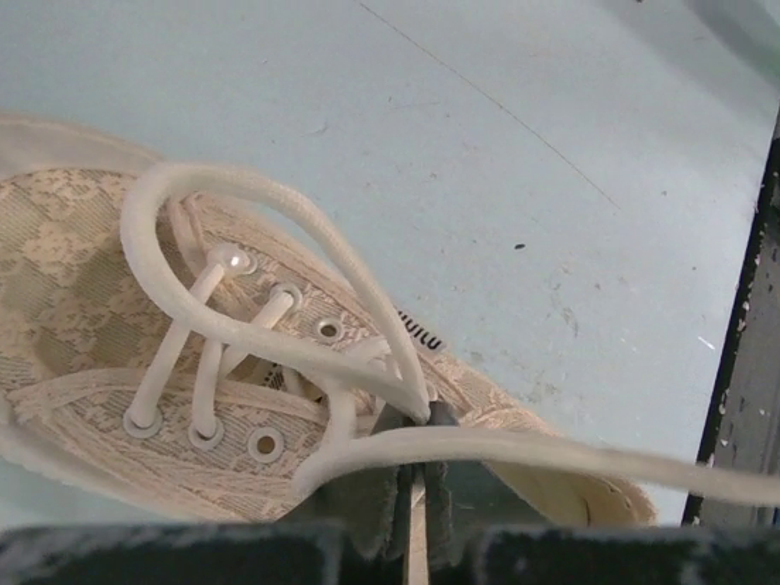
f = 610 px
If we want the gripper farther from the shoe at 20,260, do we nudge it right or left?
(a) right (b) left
a
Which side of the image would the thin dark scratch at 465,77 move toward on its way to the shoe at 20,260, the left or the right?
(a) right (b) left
b
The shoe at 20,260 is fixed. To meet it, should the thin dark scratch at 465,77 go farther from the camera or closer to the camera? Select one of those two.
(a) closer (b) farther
a
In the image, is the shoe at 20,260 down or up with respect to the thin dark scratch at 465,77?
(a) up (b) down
b
